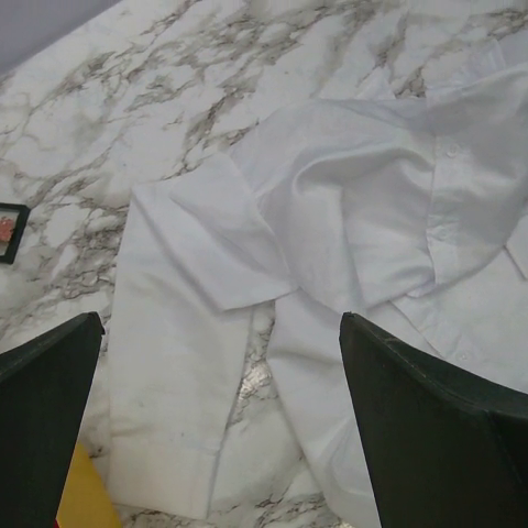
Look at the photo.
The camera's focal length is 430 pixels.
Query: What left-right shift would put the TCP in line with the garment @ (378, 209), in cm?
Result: 14.4 cm to the right
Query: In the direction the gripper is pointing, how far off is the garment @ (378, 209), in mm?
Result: ~228 mm
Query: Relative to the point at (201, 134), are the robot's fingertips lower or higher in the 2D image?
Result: lower
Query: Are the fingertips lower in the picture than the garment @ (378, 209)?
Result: yes
